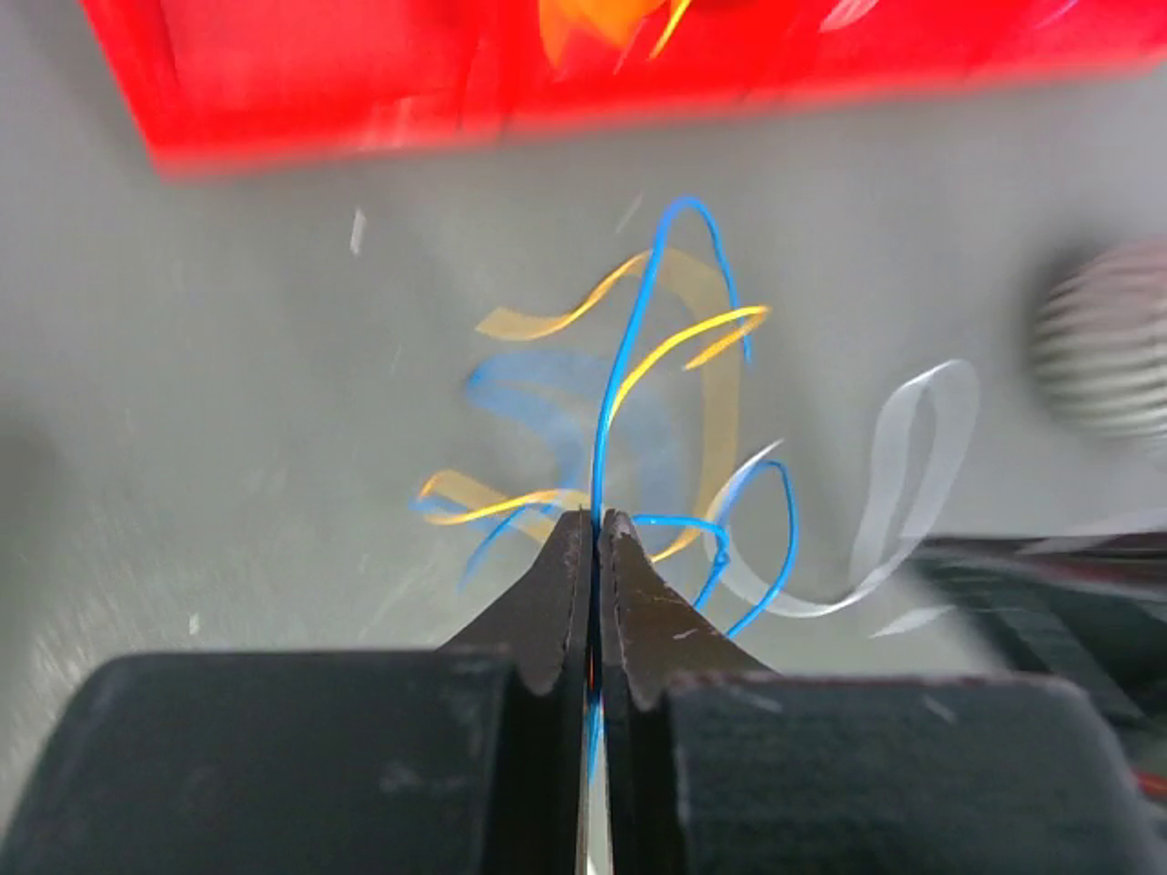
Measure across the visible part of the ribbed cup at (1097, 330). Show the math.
True size: about 9.2 cm
Endpoints: (1097, 254), (1097, 434)
Size in pixels = 434 - 254 = 180 px
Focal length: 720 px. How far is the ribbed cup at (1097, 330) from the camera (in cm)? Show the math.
Depth = focal length * true size / size in pixels = 720 * 9.2 / 180 = 36.8 cm
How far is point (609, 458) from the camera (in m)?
0.317
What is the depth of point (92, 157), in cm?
25.4
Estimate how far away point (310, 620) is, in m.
0.280
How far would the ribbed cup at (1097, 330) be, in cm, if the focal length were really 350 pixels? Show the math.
Depth = focal length * true size / size in pixels = 350 * 9.2 / 180 = 17.9 cm
